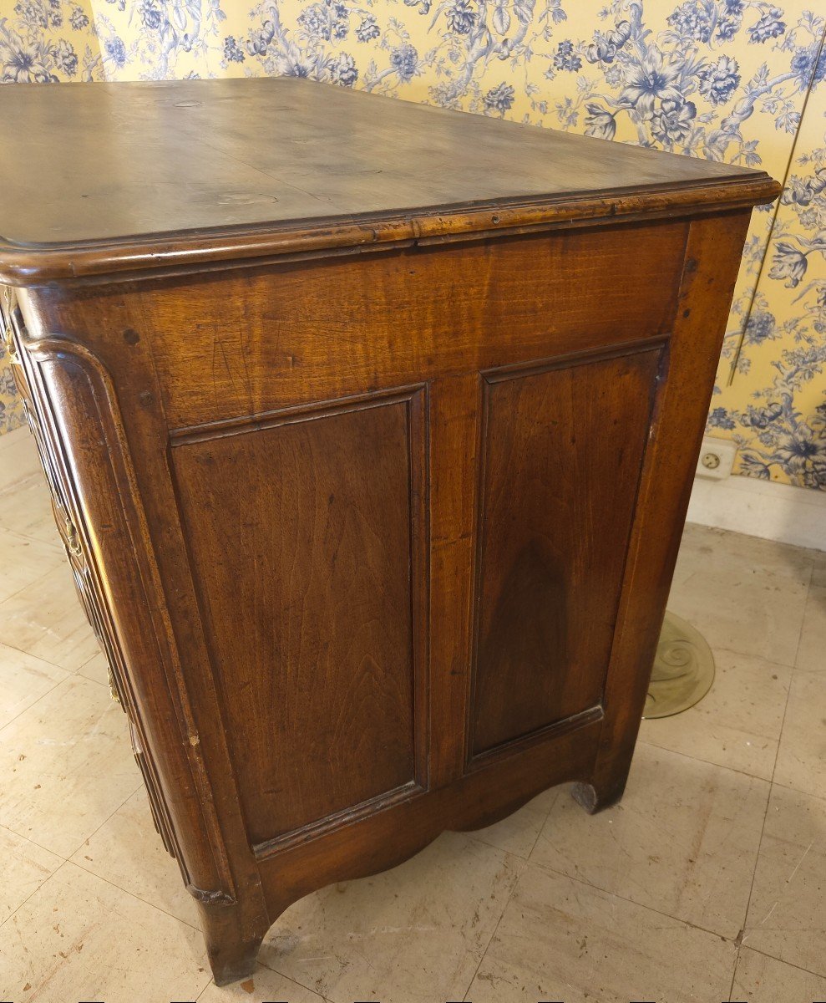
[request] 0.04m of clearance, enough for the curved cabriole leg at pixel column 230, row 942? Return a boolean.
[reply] false
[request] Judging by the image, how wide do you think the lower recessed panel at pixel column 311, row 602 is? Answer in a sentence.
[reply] The lower recessed panel at pixel column 311, row 602 is roughly 0.22m across.
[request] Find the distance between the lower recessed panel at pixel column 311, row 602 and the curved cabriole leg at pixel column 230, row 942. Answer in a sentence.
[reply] Measured point to point, the lower recessed panel at pixel column 311, row 602 and the curved cabriole leg at pixel column 230, row 942 are 0.45m apart.
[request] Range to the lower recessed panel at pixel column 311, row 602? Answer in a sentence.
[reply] From where the picture was taken, the lower recessed panel at pixel column 311, row 602 is about 1.14m away.
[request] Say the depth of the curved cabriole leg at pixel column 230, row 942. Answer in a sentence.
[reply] Judging by eye, the curved cabriole leg at pixel column 230, row 942 is 1.29m from the camera.
